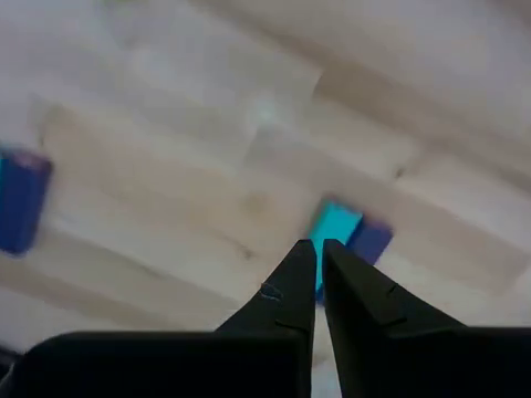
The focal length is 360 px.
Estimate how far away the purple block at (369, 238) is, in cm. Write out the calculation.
Actual size ≈ 2.3 cm
Opposite edges: (356, 230), (384, 248)
Apparent size = √((384 − 356)² + (248 − 230)²) = 33 px
Depth = focal length × actual size ÷ apparent size = 360 × 2.3 ÷ 33 = 25.1 cm
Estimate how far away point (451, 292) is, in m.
0.27
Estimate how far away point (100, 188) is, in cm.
24.5
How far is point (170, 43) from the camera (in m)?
0.21
